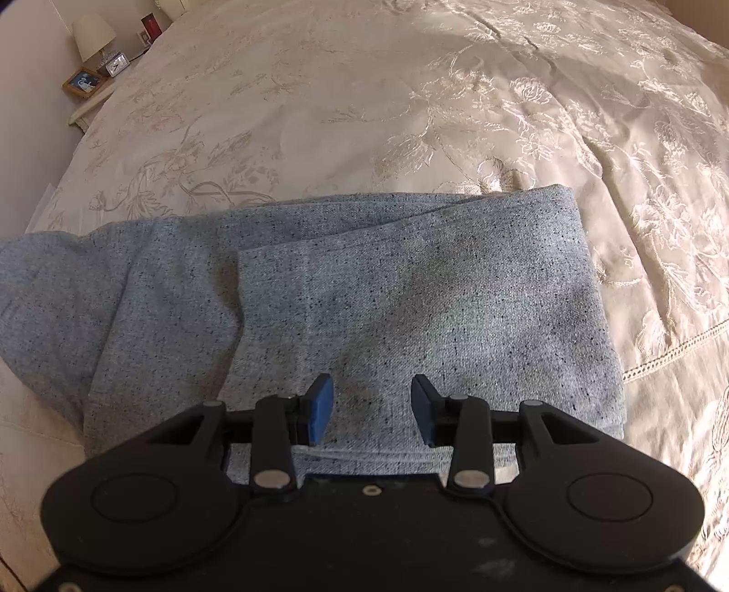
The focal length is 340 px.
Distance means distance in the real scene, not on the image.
Give an estimate of the distance between point (392,349) and point (347,276). Answer: 5.7 centimetres.
Which is at less depth: the bed seen at (364,114) or point (475,311)? Answer: Point (475,311).
Camera distance of point (241,320)? Answer: 22.4 centimetres.
